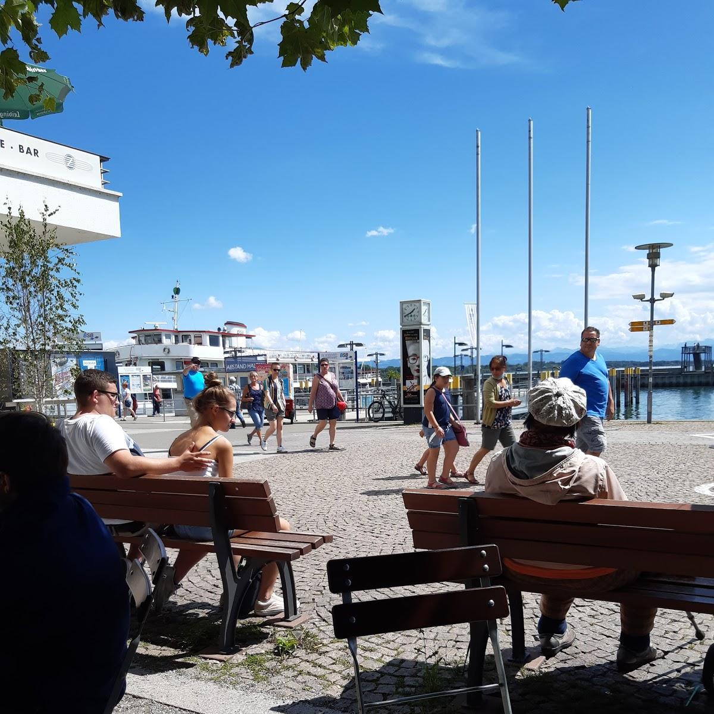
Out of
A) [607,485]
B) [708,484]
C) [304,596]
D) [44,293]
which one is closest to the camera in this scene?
[607,485]

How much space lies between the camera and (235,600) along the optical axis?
3592 mm

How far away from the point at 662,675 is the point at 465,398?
1721 centimetres

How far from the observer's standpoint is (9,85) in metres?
4.41

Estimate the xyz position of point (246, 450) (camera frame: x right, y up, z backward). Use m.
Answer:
(-2.31, -1.95, -13.71)

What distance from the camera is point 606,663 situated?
11.0 feet

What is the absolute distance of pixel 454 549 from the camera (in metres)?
2.33

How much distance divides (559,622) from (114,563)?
2444mm

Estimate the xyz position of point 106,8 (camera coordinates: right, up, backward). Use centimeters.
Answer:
(-147, 205, -387)

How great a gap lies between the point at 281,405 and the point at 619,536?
10.7 m

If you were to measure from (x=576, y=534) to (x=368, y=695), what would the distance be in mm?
1250

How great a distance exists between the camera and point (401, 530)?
611cm

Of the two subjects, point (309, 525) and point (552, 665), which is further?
point (309, 525)

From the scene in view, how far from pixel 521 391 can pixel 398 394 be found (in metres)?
15.6

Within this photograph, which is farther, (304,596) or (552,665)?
(304,596)

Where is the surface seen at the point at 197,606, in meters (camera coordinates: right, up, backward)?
(-1.06, -1.67, -4.40)

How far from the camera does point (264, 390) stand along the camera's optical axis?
13.0 meters

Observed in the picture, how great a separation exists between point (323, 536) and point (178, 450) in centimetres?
114

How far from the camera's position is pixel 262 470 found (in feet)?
34.4

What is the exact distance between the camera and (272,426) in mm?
13266

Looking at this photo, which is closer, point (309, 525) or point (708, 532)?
point (708, 532)

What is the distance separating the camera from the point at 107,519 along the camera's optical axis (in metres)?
4.05

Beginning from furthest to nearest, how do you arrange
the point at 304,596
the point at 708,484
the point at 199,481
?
the point at 708,484 > the point at 304,596 > the point at 199,481
